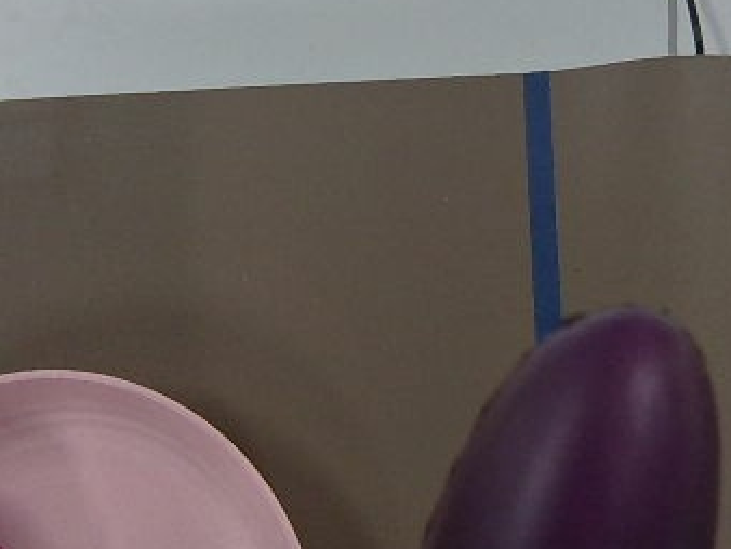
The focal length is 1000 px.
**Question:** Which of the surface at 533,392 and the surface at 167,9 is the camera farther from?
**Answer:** The surface at 167,9.

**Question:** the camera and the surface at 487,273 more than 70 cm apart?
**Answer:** No.

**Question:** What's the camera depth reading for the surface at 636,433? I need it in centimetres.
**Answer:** 12.6 cm.

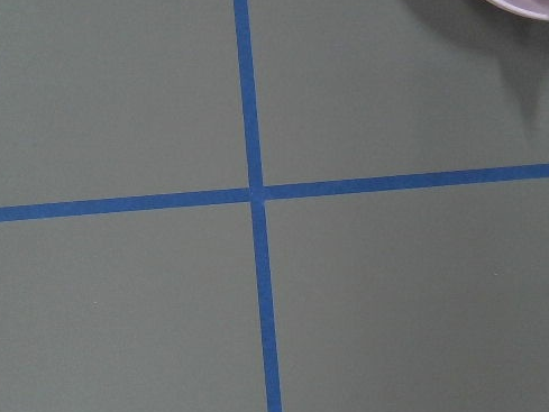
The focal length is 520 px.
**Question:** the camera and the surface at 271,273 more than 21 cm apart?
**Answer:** Yes.

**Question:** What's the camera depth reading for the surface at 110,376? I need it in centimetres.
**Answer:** 36.2 cm.

